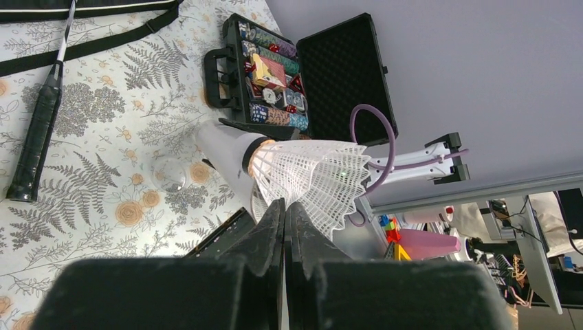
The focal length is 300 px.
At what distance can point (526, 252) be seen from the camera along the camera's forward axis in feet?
2.984

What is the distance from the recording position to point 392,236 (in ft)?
3.385

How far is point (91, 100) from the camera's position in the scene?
466mm

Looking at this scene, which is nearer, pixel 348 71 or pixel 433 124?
pixel 348 71

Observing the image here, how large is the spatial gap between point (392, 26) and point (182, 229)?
68.3 cm

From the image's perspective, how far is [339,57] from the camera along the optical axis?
0.762 meters

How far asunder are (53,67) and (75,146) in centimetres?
11.6

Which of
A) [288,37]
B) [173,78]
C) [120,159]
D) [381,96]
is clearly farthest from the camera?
[288,37]

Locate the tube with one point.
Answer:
(222, 146)

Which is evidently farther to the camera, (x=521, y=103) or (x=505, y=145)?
(x=505, y=145)

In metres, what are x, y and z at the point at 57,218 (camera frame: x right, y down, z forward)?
(-0.323, 0.070, 0.401)

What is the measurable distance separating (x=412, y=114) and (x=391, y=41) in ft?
0.660

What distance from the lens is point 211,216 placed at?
0.571 metres

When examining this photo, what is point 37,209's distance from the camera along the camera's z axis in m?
0.389

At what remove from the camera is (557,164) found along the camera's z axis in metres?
0.693

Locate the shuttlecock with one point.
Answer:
[311,175]

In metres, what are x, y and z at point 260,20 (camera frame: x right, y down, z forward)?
(-0.092, -0.414, 0.822)

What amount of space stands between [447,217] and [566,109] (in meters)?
0.538

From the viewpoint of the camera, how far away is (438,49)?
0.711 metres
